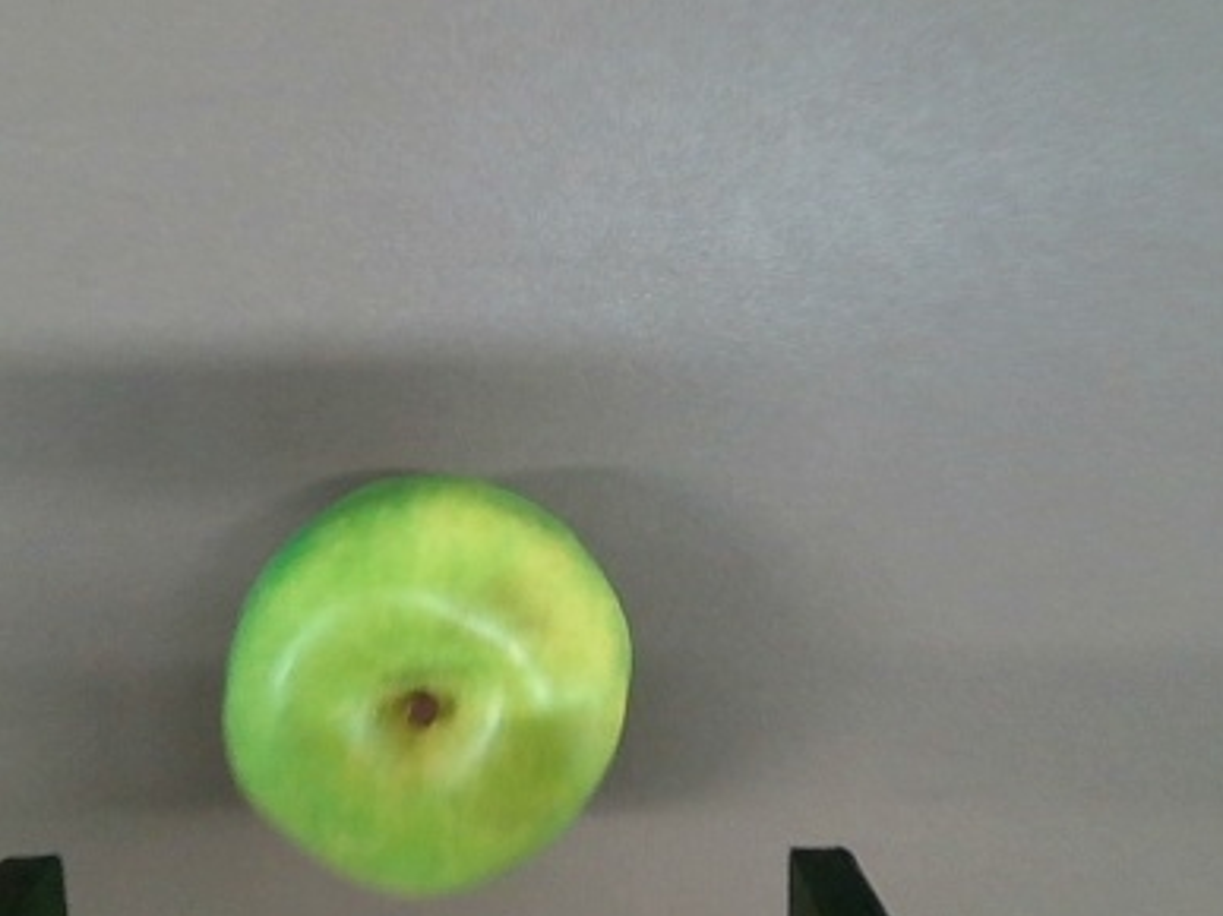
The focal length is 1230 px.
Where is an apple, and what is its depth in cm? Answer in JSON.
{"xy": [428, 655], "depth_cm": 22.4}
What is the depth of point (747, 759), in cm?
28.4
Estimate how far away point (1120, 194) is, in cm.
26.5
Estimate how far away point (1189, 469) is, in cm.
27.2
